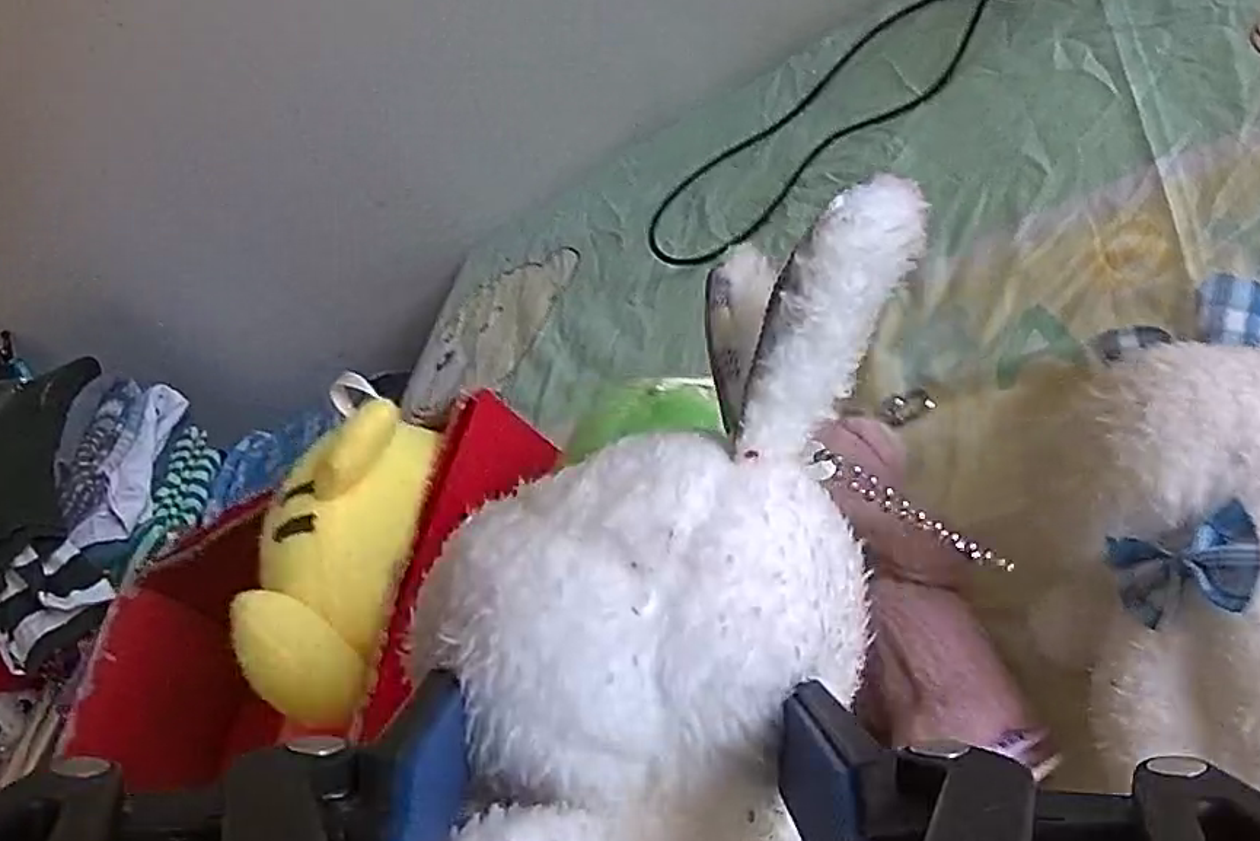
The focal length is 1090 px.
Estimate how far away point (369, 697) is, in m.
0.294
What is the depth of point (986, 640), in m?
0.285
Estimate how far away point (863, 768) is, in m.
0.101
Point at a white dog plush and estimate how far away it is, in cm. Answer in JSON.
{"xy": [627, 621], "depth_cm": 12.9}
